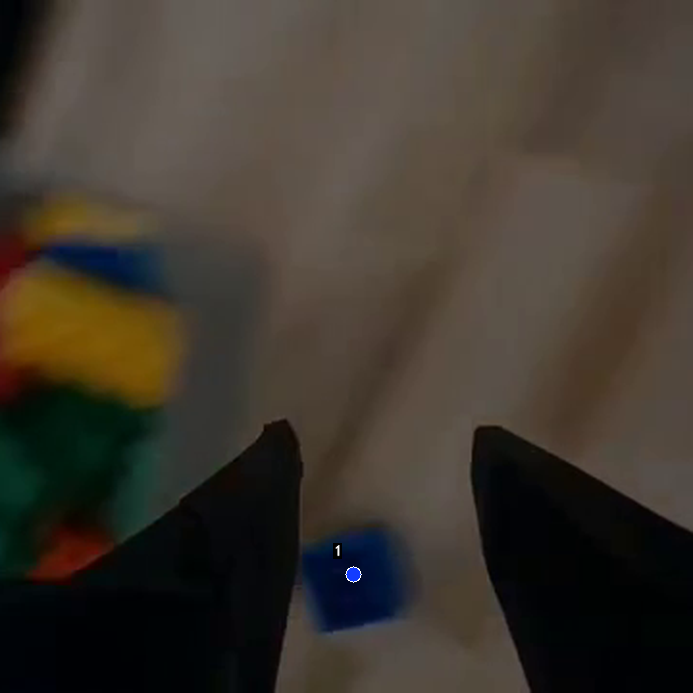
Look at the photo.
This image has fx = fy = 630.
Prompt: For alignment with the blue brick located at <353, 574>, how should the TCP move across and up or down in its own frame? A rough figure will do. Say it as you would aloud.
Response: Zero inches to the left, four inches down.

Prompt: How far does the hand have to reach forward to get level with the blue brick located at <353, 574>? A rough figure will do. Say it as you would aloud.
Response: Four inches.

